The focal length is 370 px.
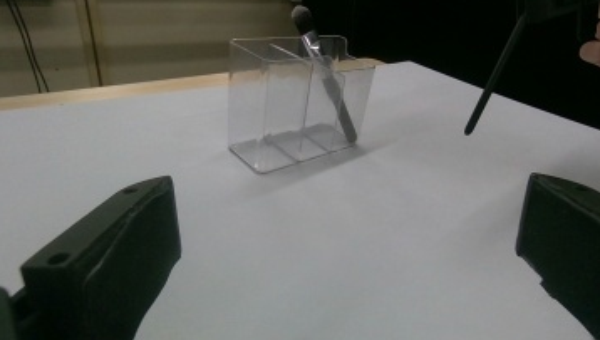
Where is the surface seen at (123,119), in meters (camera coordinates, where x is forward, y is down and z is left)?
(0.368, -0.050, 0.177)

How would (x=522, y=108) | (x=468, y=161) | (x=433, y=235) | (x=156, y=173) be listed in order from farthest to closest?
(x=522, y=108) → (x=468, y=161) → (x=156, y=173) → (x=433, y=235)

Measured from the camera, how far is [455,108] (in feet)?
1.711

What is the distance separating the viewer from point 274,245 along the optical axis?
247mm

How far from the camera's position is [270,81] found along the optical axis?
271 millimetres

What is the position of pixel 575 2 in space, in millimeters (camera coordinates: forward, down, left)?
(229, -110, -181)

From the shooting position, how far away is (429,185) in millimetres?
337

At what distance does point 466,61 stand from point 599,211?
3.472 ft

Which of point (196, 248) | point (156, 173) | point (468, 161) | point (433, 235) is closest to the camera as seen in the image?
point (196, 248)

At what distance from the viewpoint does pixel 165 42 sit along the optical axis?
1.496m

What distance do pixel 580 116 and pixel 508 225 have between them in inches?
27.97

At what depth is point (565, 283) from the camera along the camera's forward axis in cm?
7.5

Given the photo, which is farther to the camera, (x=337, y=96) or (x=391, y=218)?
(x=337, y=96)

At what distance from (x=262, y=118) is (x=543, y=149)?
365mm

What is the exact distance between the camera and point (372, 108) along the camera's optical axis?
0.482 meters

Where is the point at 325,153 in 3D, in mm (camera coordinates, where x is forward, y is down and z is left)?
(355, -16, -26)

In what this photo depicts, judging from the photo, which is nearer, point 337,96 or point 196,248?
point 196,248

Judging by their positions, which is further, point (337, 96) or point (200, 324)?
point (337, 96)

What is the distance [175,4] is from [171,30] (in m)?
0.105

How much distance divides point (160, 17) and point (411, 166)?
139.4cm

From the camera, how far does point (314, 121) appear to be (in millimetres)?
321

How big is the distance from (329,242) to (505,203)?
0.182m

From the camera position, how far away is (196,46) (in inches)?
62.82
